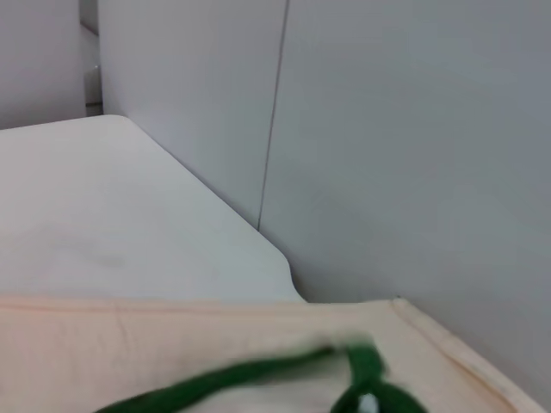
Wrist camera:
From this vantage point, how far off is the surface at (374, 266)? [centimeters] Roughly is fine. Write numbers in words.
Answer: Forty-three centimetres
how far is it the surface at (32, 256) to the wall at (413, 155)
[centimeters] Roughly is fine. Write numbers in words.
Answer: Thirty-five centimetres
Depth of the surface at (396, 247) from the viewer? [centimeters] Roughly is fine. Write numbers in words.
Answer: Forty-one centimetres
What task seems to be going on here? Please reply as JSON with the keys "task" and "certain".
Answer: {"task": "unclear, possibly handling the pale item with the green strap-like piece", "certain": false}
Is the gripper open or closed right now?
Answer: Can't tell; no gripper fingers are clearly visible.
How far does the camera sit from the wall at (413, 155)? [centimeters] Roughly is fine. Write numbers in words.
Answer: Thirty-seven centimetres
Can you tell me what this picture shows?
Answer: A close-up of a pale peach, fabric-like surface with a blurry dark green strap-like item on it, in front of a white tabletop and grey upright panels.
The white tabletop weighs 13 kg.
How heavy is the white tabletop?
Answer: 13 kg
